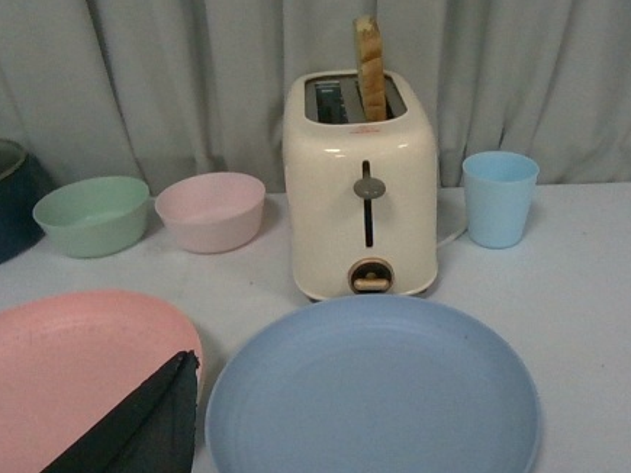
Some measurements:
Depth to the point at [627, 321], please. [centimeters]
47.5 centimeters
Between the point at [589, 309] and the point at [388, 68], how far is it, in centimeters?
31.2 centimeters
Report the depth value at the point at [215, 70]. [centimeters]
62.1 centimeters
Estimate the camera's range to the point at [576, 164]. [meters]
0.676 meters
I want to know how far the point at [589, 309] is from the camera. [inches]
19.4 inches
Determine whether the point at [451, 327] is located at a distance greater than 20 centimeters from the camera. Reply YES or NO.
YES
